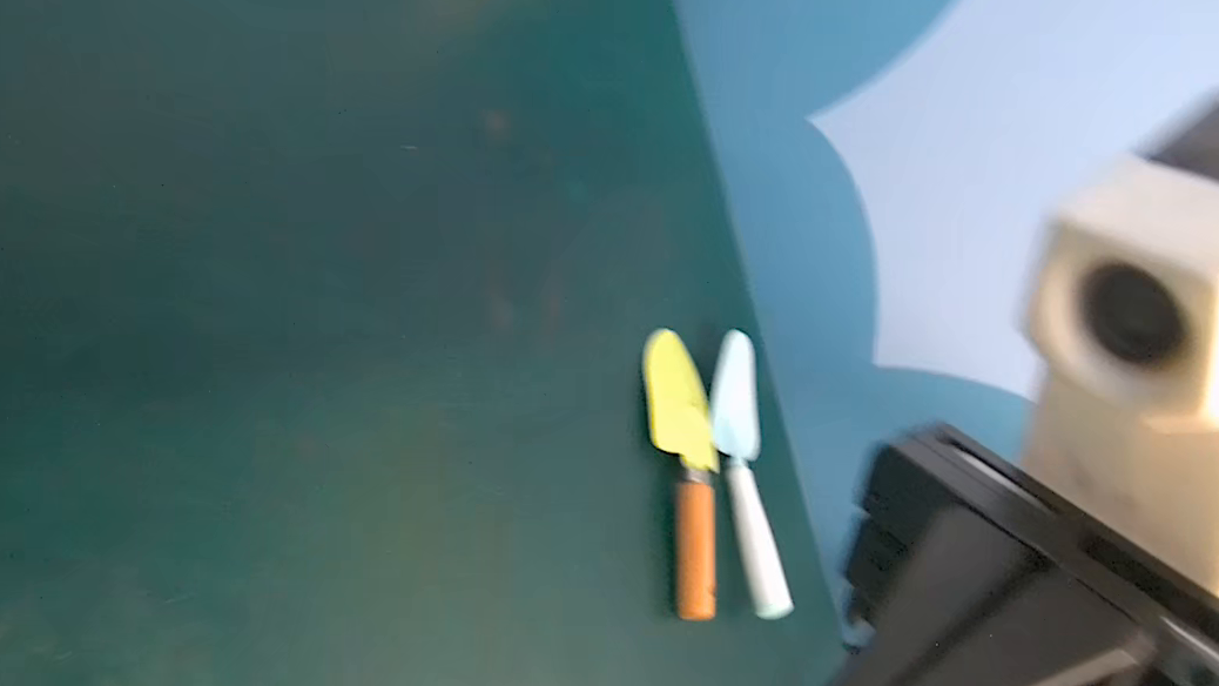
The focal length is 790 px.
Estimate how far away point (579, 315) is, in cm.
45.2
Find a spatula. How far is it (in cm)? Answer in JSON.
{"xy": [673, 380], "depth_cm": 51.4}
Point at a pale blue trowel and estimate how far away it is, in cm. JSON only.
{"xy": [736, 429], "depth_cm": 56.7}
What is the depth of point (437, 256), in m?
0.364
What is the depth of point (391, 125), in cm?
35.6
